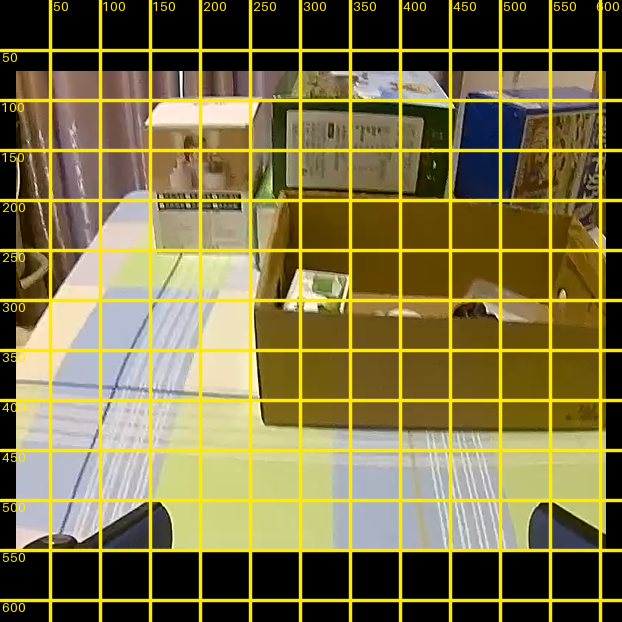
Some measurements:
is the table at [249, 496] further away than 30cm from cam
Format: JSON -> {"estimate": true}
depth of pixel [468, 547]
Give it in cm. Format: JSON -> {"estimate_cm": 38.3}
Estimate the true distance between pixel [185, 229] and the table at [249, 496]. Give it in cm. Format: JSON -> {"estimate_cm": 39.3}
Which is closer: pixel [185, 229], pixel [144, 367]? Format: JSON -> {"estimate": "pixel [144, 367]"}
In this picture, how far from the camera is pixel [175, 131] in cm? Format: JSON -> {"estimate_cm": 62.0}
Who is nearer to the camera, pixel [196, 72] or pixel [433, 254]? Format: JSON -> {"estimate": "pixel [433, 254]"}
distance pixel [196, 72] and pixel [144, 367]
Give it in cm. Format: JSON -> {"estimate_cm": 119.3}
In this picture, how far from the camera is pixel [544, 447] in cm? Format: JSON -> {"estimate_cm": 46.6}
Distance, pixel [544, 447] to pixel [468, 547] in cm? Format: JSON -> {"estimate_cm": 14.0}
